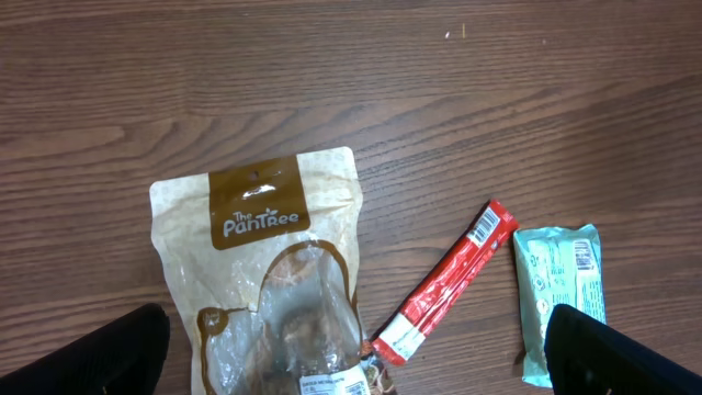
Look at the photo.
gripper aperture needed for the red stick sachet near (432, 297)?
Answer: around 29 mm
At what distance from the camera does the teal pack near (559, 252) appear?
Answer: around 296 mm
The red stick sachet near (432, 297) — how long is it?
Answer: around 157 mm
